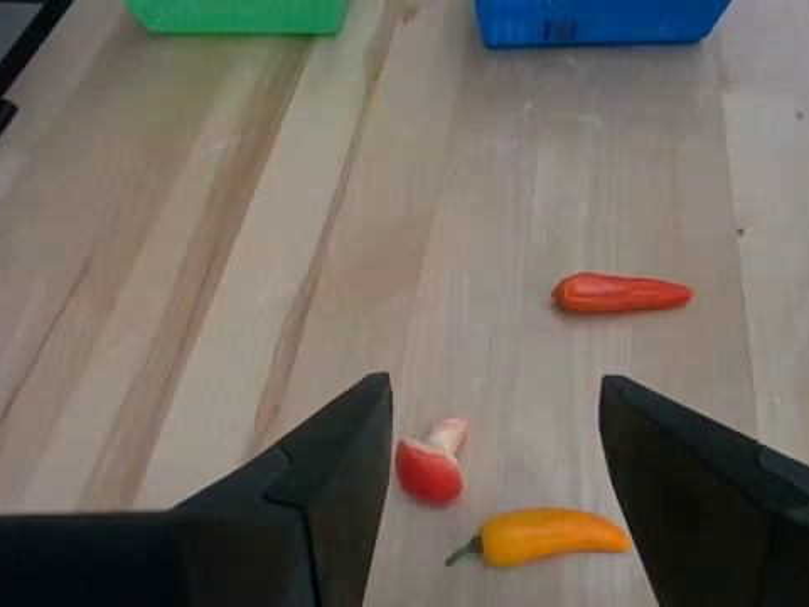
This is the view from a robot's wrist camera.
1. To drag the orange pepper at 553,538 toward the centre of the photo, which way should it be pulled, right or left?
left
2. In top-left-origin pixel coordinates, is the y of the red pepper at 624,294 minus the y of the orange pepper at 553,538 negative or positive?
negative
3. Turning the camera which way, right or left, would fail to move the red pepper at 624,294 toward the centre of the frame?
left
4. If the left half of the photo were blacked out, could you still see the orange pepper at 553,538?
yes
